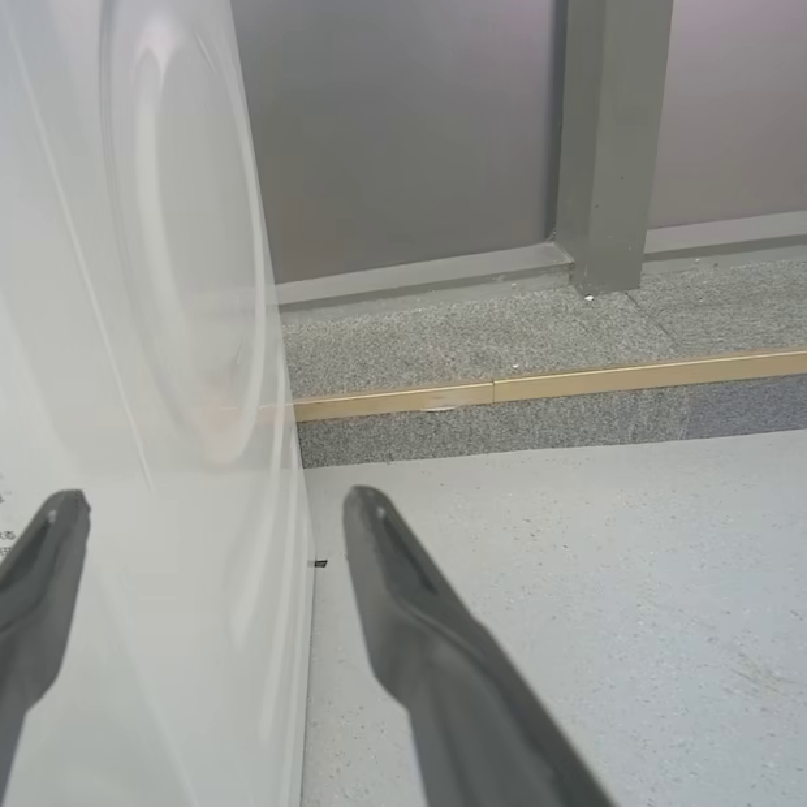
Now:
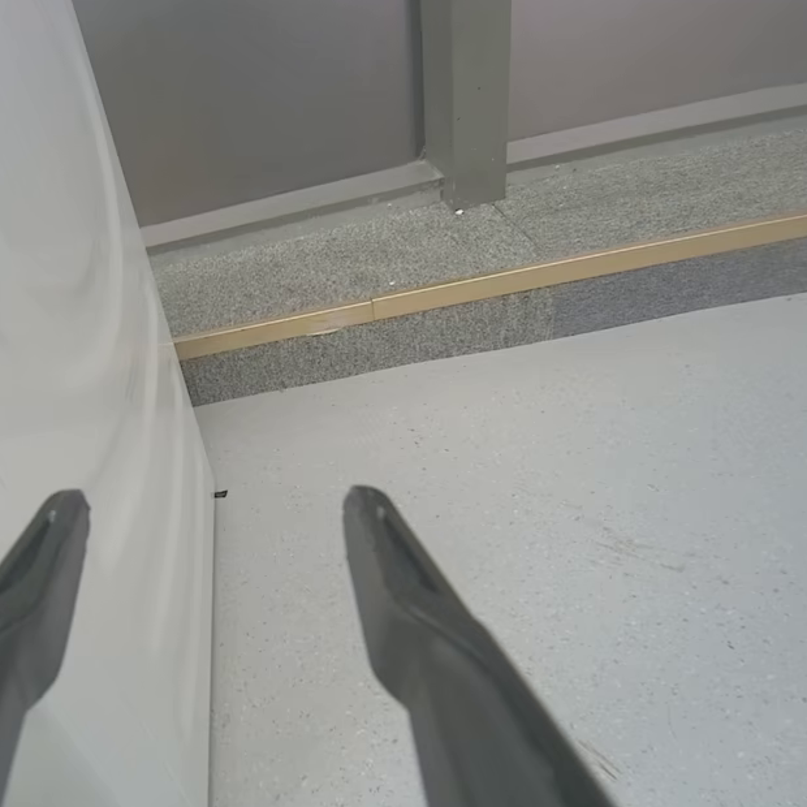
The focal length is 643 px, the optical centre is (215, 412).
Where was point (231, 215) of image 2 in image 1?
[349, 282]
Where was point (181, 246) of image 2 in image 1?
[296, 308]
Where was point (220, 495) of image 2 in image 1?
[320, 564]
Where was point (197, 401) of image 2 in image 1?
[304, 464]
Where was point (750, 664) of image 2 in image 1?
out of view
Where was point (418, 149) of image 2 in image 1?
[548, 231]
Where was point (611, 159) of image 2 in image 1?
[757, 255]
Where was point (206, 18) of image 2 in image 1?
[346, 95]
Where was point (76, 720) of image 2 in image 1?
[206, 805]
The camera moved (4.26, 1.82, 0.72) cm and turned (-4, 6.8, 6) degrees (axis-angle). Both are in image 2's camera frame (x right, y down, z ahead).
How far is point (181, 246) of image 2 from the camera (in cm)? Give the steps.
In image 1: (296, 308)
Lens distortion: small
Without the rotation = (296, 308) rotated by (4, -6.8, -6) degrees = (206, 258)
Shift in x = 206 - 181 = 25 px
Pixels from centre = 206 - 215 = -9 px
Depth = (focal length · move right - pixels from centre · move ahead) / shift = (643 · 4.26 - (-9) · 0.72) / 25 = (2739.18 - (-6.48)) / 25 = 2745.66 / 25 = 109.8 cm
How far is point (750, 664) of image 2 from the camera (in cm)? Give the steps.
In image 1: out of view, so can't triangulate
Depth ≈ 49.4 cm
